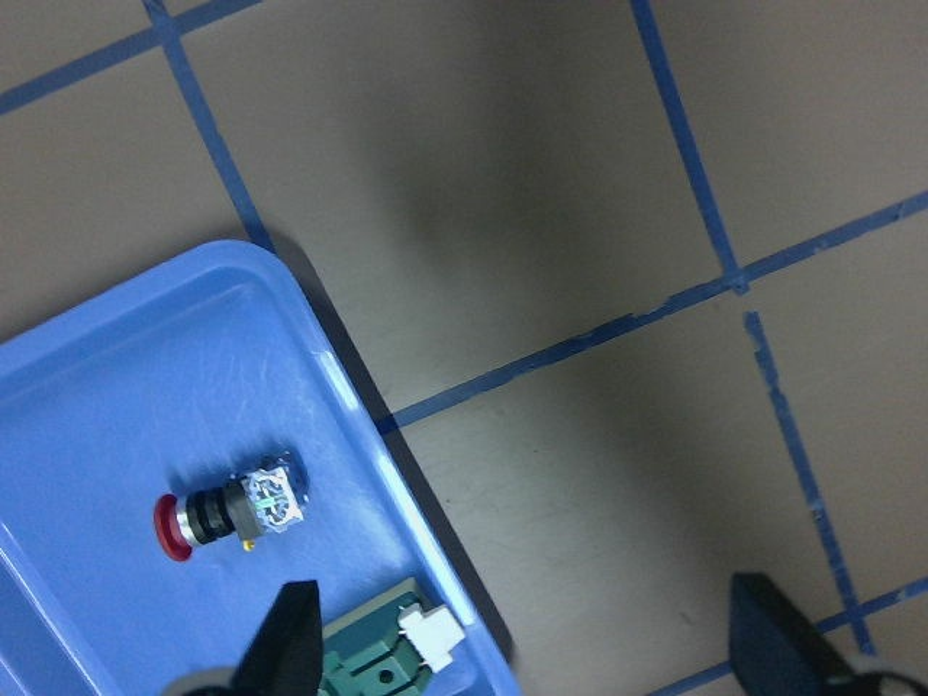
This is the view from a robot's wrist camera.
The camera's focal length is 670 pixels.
(1) What is the forward (approach-axis) distance from the jaw tips to the red cap? Answer in millimeters.
Solution: 198
(2) From the jaws, how far left or right is the red cap? Answer in millimeters.
Solution: left by 175
